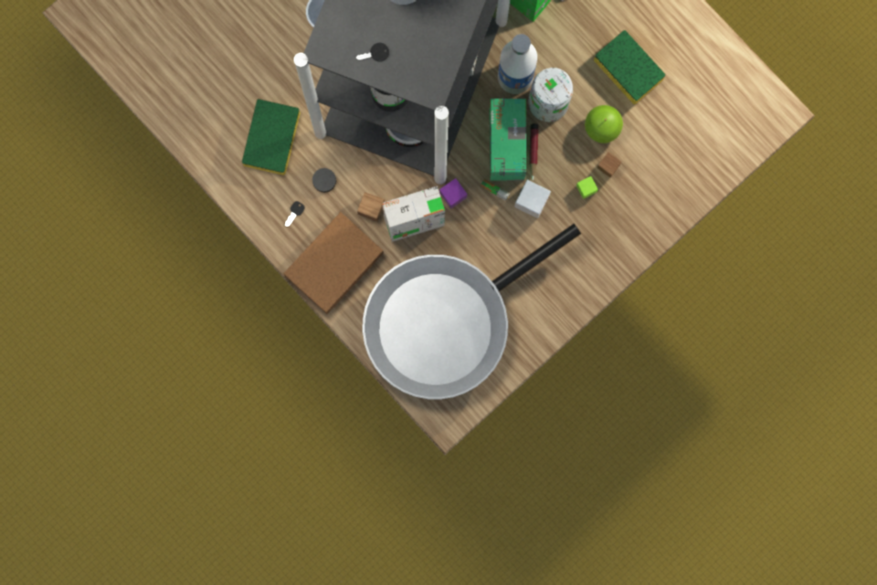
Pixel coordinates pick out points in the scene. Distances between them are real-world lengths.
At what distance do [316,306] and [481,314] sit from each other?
0.277 metres

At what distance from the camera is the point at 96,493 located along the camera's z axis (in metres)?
4.131

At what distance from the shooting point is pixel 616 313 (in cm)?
418.0

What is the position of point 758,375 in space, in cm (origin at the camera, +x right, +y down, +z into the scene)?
(65.0, 16.8, 416.5)

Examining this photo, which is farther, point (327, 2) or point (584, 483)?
point (584, 483)

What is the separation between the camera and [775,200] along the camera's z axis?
4.211 metres

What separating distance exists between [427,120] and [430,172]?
0.850 feet

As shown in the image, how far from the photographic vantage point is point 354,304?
3435 mm

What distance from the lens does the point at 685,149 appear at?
3.470m

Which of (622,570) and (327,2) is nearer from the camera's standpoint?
(327,2)

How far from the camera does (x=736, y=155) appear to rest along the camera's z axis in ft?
11.382

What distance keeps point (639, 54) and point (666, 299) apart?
0.849 metres

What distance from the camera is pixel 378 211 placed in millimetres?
3420

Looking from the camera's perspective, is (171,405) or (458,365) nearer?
(458,365)

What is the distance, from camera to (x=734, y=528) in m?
4.126

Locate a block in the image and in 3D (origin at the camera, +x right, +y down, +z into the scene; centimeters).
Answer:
(370,207), at (-11.4, -14.2, 342.1)

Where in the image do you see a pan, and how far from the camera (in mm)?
(442,321), 3428 mm

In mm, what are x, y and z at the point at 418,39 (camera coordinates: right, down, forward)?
(-28, -364, 2959)

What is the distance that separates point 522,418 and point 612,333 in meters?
0.253
